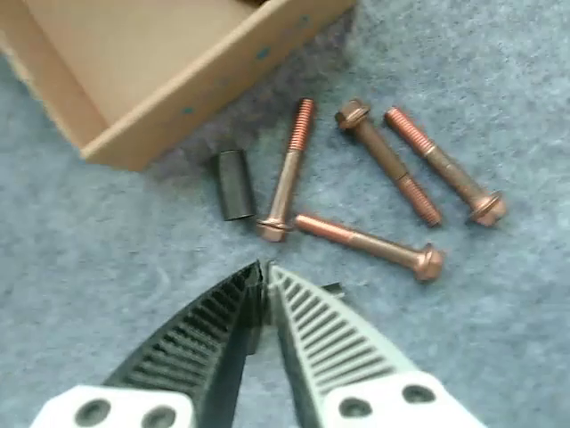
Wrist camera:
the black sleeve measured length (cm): 3.5
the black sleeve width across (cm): 1.5
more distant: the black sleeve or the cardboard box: black sleeve
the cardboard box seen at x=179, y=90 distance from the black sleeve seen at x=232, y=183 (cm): 5.2
